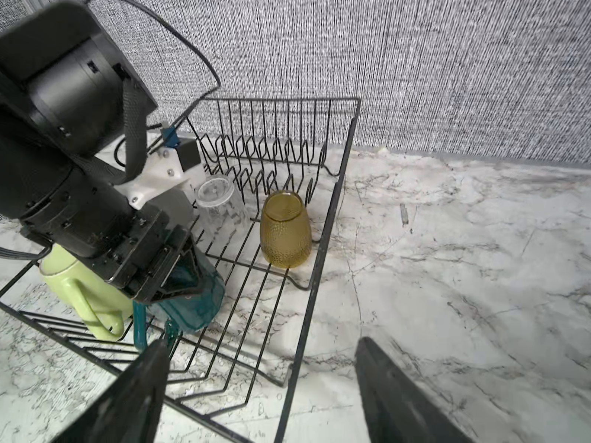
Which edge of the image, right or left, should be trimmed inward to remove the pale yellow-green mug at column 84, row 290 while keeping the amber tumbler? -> left
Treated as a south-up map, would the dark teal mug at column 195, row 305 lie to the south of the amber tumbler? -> no
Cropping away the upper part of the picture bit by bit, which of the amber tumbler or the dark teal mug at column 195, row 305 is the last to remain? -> the dark teal mug
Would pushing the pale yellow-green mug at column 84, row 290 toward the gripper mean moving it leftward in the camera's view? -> no
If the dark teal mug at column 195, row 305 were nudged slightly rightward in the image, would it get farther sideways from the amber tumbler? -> no
